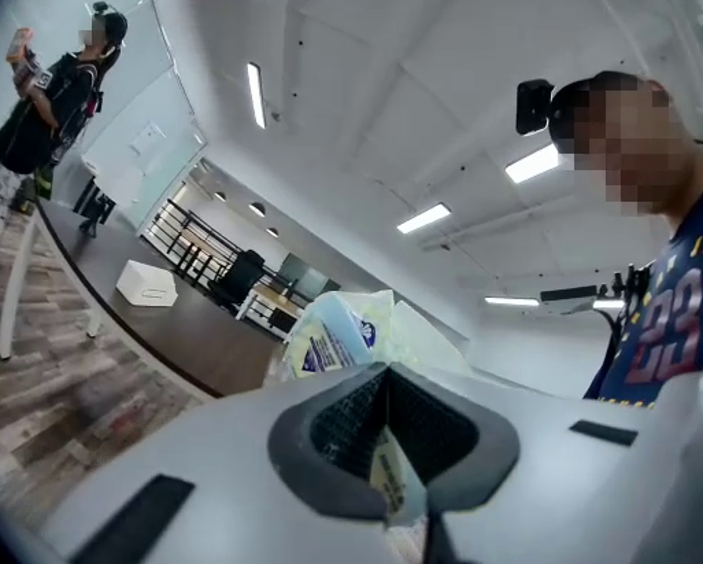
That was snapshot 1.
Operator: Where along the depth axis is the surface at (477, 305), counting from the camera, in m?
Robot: 5.41 meters
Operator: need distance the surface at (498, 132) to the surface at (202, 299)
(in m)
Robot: 3.17 meters
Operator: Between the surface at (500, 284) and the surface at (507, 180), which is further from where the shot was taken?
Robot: The surface at (500, 284)
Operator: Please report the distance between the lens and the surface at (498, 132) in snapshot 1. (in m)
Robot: 1.67 meters
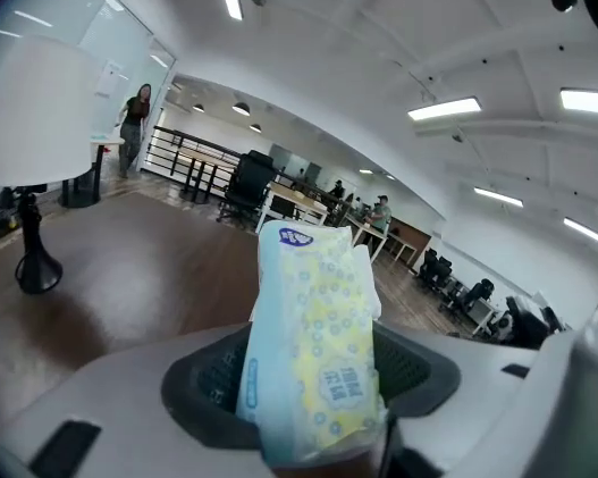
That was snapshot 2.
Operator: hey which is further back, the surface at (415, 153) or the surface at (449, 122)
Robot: The surface at (415, 153)
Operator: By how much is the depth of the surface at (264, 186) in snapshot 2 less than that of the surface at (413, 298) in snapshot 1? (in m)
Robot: 2.26 meters
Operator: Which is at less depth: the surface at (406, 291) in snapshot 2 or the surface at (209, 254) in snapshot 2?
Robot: The surface at (209, 254) in snapshot 2
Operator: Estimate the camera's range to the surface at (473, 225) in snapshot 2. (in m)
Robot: 3.61 meters
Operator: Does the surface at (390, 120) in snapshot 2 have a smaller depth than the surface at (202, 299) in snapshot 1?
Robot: No
